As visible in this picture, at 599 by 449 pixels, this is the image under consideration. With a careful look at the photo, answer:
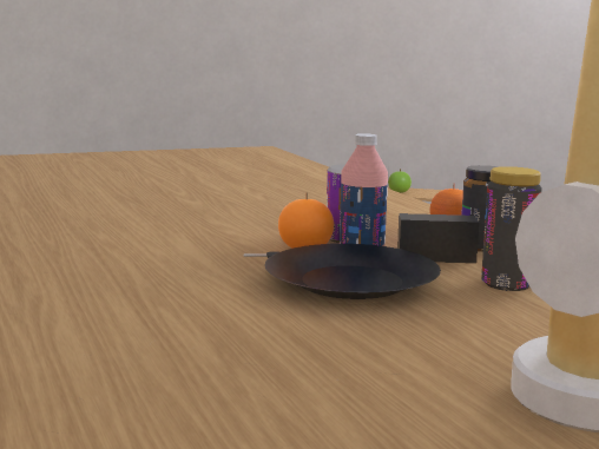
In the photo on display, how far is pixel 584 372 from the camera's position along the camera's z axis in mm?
694

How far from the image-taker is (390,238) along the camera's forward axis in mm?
1289

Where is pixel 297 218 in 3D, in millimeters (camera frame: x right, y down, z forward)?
(-2, -8, 1171)

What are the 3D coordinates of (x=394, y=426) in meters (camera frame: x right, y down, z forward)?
(0.077, 0.163, 0.685)

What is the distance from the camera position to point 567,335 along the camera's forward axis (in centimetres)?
69.9

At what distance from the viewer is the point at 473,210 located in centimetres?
120.9

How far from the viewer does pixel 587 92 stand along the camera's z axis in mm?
658

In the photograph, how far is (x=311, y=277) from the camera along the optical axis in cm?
106.9

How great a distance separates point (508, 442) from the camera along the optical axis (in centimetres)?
65.8

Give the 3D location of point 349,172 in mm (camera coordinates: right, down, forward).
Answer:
(70, -72, 1162)

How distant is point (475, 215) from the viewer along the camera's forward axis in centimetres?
120.8

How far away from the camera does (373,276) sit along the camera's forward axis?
1.08 m
